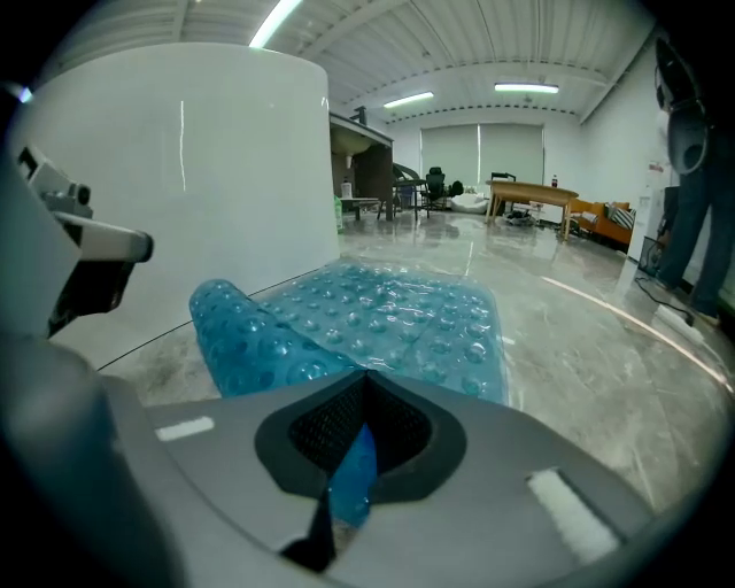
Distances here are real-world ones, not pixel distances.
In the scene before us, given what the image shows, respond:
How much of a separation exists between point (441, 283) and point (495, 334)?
160mm

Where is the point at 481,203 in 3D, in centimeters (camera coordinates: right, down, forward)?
(262.2, -197.4, 329.5)

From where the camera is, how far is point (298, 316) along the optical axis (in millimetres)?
259

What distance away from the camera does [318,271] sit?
442 millimetres

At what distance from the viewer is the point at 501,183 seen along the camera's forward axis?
50.33 inches

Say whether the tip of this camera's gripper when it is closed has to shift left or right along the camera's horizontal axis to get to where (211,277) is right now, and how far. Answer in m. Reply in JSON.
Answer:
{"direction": "left", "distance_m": 0.293}

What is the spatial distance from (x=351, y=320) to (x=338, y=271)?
0.217m

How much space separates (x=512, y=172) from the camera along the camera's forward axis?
2.946 meters

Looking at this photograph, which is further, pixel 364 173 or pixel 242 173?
pixel 364 173

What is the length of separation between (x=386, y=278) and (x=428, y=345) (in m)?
0.200

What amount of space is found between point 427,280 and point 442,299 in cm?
7.7

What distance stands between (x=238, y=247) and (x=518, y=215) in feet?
9.184

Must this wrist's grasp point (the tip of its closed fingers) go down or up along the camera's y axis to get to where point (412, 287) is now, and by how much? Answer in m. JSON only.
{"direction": "up", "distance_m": 0.059}

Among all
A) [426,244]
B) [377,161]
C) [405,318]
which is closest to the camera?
[405,318]

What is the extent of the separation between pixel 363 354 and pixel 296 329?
0.347 feet

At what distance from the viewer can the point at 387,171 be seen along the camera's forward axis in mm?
1396

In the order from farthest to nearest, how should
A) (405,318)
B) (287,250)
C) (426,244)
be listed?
(426,244)
(287,250)
(405,318)

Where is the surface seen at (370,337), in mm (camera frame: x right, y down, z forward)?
(5, 56, 209)

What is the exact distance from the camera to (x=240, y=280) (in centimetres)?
32.3

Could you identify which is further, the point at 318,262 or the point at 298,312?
the point at 318,262

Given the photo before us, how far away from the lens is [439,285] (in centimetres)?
32.3

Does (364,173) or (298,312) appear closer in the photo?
(298,312)

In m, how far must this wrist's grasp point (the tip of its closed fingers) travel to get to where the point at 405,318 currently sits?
0.145

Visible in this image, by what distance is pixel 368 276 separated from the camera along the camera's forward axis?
1.289 feet

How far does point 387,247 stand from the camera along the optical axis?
0.649 meters

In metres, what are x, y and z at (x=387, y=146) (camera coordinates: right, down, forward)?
(0.195, -1.296, 1.299)

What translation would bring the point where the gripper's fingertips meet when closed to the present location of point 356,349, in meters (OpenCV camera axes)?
(-0.004, 0.014, 0.085)
